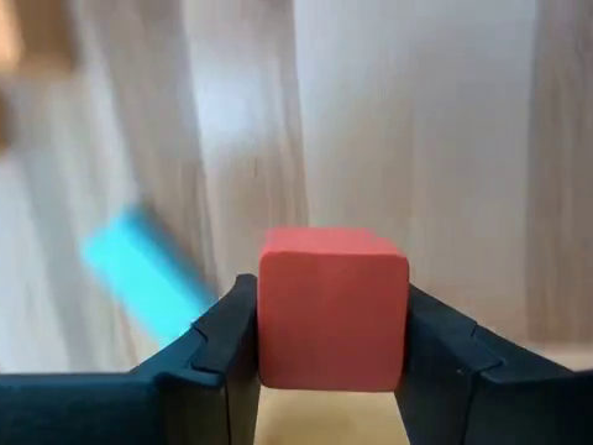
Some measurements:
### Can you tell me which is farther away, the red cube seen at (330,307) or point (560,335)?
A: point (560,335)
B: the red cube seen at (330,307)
A

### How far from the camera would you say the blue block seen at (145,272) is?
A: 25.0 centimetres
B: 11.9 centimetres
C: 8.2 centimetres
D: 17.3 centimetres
D

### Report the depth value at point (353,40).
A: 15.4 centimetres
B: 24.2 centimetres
A

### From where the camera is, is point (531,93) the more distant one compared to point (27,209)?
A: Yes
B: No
B

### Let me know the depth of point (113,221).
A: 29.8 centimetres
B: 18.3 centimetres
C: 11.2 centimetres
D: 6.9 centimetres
B

